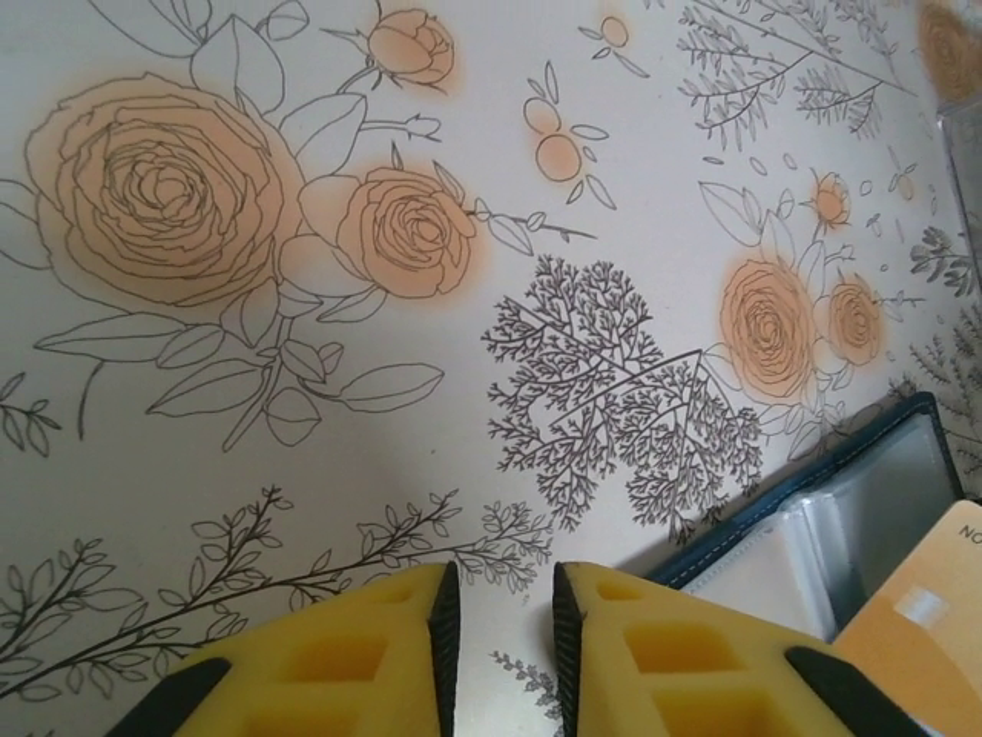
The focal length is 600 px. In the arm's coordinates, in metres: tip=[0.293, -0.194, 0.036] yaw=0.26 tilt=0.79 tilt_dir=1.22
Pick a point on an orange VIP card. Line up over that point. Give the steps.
Orange VIP card: pixel (915, 636)
Where the gripper would land: (447, 569)
Gap right in the picture ≈ 0.115 m
Gap up in the picture ≈ -0.024 m
Picture right, in the arm's axes = (cos(yaw), sin(yaw)) = (cos(0.26), sin(0.26)) = (0.966, 0.257)
Picture up, in the arm's axes = (-sin(yaw), cos(yaw)) = (-0.257, 0.966)
Move = gap right * picture right + gap up * picture up = 0.115 * (0.966, 0.257) + (-0.024) * (-0.257, 0.966) = (0.117, 0.006) m
New position = tip + move = (0.293, -0.194) + (0.117, 0.006) = (0.410, -0.188) m
Distance to move = sqrt(0.117^2 + 0.006^2) = 0.117 m
Already lined up (within 0.02 m)? 0.117 >= 0.02, so no
